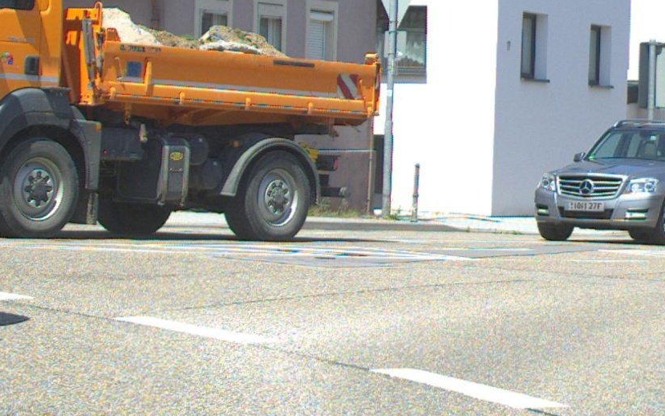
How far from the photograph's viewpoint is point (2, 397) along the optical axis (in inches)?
521

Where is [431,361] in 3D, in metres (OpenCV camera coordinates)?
(0.54, 0.84, 15.08)

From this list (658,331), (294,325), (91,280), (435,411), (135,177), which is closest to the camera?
(435,411)

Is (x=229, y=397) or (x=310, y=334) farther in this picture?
(x=310, y=334)

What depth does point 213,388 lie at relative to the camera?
44.7 feet

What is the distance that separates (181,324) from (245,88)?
11303 millimetres

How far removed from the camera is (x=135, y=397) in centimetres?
1327

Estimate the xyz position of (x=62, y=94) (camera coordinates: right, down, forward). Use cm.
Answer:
(-251, -106, 2585)

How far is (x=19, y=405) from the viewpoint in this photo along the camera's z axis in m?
12.9

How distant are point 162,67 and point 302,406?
46.3ft

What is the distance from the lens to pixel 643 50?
5640cm

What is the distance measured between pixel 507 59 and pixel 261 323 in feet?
105

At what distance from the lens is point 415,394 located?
13.4 m

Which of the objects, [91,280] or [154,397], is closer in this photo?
[154,397]

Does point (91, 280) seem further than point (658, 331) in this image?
Yes

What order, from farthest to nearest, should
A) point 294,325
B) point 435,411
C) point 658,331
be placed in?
point 658,331, point 294,325, point 435,411

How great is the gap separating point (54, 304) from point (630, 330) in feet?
12.7

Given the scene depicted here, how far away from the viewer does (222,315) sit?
57.1ft

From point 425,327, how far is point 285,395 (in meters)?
4.22

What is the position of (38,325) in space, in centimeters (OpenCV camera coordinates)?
(-173, 69, 1633)

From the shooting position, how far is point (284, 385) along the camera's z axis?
13.7m

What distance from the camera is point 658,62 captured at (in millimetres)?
67250

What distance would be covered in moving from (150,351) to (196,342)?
552 millimetres
